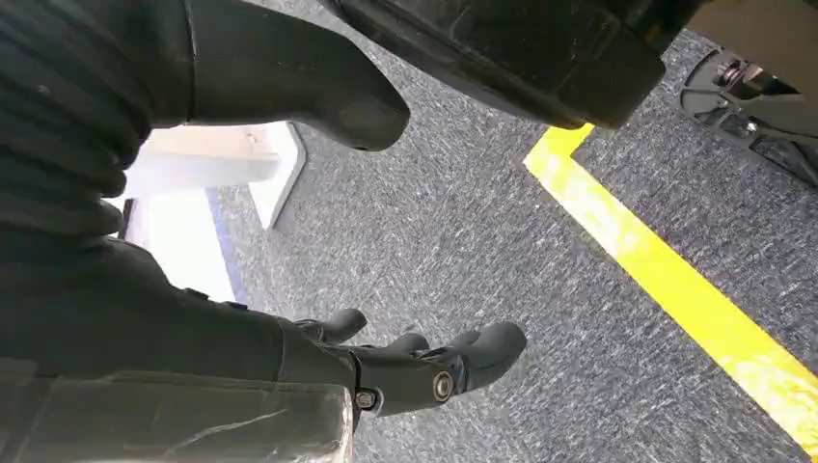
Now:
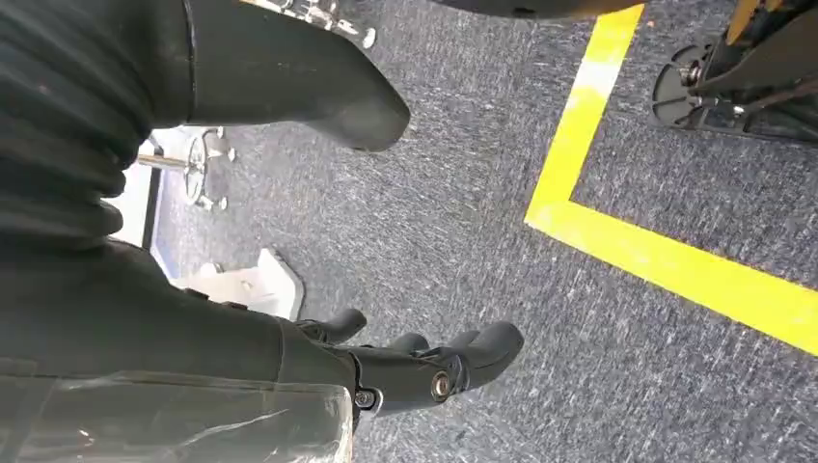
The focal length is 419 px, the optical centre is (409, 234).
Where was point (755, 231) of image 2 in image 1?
[716, 242]
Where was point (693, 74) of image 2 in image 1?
[728, 74]
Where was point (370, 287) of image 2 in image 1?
[367, 177]
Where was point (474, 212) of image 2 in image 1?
[480, 137]
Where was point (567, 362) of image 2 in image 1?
[516, 298]
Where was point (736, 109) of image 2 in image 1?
[750, 126]
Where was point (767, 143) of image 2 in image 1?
[768, 163]
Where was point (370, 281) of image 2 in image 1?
[369, 171]
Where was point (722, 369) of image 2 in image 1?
[635, 344]
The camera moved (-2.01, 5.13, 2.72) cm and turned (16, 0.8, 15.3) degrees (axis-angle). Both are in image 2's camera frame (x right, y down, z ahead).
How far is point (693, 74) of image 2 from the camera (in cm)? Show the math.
In image 1: (728, 74)
Lens distortion: small
Without the rotation = (728, 74) rotated by (-16, -0.8, -15.3) degrees = (659, 129)
Shift in y = 129 - 74 = 55 px
Pixels from centre = 129 - 234 = -105 px
Depth = (focal length * move down - pixels from centre * move ahead) / shift = (419 * 5.13 - (-105) * 2.72) / 55 = (2149.47 - (-285.6)) / 55 = 2435.07 / 55 = 44.3 cm
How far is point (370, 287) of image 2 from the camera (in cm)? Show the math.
In image 1: (367, 177)
Lens distortion: small
Without the rotation = (367, 177) rotated by (-16, -0.8, -15.3) degrees = (363, 307)
Shift in y = 307 - 287 = 20 px
Pixels from centre = 307 - 234 = 73 px
Depth = (focal length * move down - pixels from centre * move ahead) / shift = (419 * 5.13 - 73 * 2.72) / 20 = (2149.47 - 198.56) / 20 = 1950.91 / 20 = 97.5 cm
